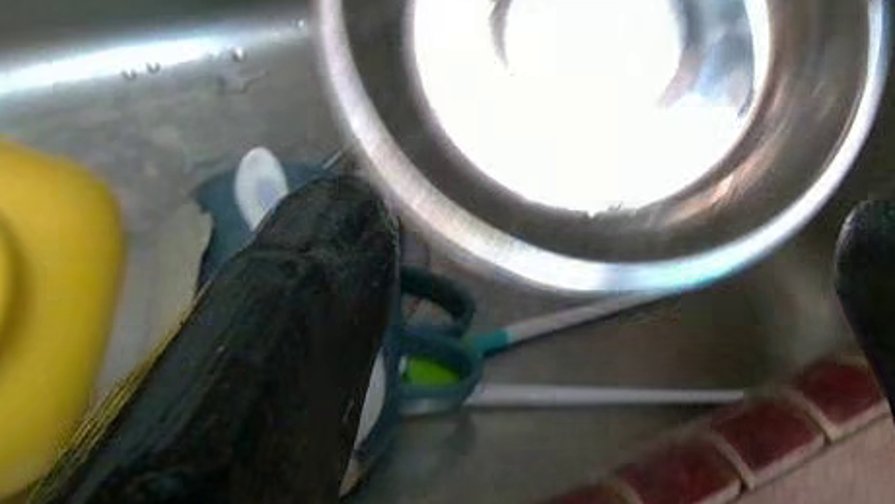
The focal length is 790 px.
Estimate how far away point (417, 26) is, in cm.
20.3
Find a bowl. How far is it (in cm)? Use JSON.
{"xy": [602, 57], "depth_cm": 21.7}
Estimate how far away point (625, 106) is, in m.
0.218
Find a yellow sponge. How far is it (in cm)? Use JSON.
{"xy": [26, 285], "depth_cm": 19.6}
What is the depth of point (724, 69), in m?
0.218
